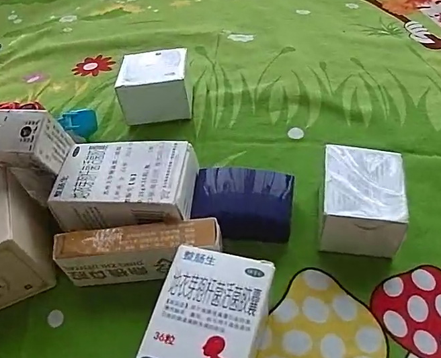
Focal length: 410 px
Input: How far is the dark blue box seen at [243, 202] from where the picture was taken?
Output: 198 mm
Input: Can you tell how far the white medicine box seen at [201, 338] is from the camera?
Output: 141 mm
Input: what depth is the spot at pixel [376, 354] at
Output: 165 mm
